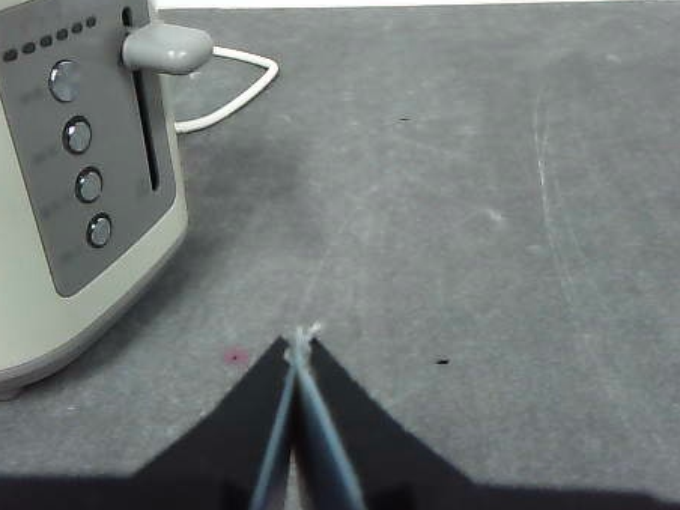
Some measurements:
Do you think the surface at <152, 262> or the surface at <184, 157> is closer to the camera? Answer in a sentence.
It's the surface at <152, 262>.
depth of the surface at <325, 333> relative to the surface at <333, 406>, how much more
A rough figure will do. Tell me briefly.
Close to 211 mm.
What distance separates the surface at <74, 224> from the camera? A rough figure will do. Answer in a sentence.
The depth is 252 mm.
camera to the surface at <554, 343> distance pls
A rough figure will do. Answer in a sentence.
The camera is 307 mm from the surface at <554, 343>.
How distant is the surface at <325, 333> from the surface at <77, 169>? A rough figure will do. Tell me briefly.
About 130 mm.
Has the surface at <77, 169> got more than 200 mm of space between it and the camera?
yes
